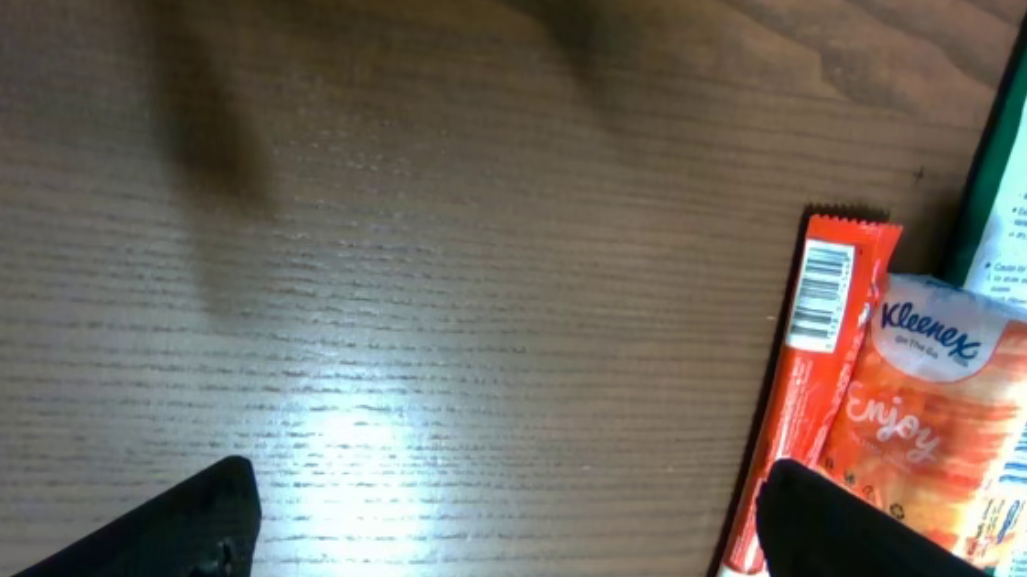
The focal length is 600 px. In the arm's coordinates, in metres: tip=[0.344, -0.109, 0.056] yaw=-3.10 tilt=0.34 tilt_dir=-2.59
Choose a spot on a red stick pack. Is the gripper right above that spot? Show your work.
Red stick pack: pixel (815, 391)
Going straight down, the gripper lands at: (425, 338)
Error right in the image ≈ 0.122 m
Error up in the image ≈ -0.026 m
Image right, in the arm's axes = (cos(yaw), sin(yaw)) = (cos(-3.10), sin(-3.10)) = (-0.999, -0.042)
Image up, in the arm's axes = (-sin(yaw), cos(yaw)) = (0.042, -0.999)
Move = error right × image right + error up × image up = 0.122 × (-0.999, -0.042) + (-0.026) × (0.042, -0.999) = (-0.123, 0.021) m
New position = tip + move = (0.344, -0.109) + (-0.123, 0.021) = (0.221, -0.088) m
Length of the move = √((-0.123)² + 0.021²) = 0.125 m
Lined up (within 0.02 m)? 0.125 ≥ 0.02, so no
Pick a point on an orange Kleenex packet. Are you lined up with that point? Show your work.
Orange Kleenex packet: pixel (940, 416)
Going straight down, the gripper lands at: (425, 338)
Error right in the image ≈ 0.143 m
Error up in the image ≈ -0.025 m
Image right, in the arm's axes = (cos(yaw), sin(yaw)) = (cos(-3.10), sin(-3.10)) = (-0.999, -0.042)
Image up, in the arm's axes = (-sin(yaw), cos(yaw)) = (0.042, -0.999)
Move = error right × image right + error up × image up = 0.143 × (-0.999, -0.042) + (-0.025) × (0.042, -0.999) = (-0.144, 0.019) m
New position = tip + move = (0.344, -0.109) + (-0.144, 0.019) = (0.200, -0.090) m
Length of the move = √((-0.144)² + 0.019²) = 0.145 m
Lined up (within 0.02 m)? 0.145 ≥ 0.02, so no
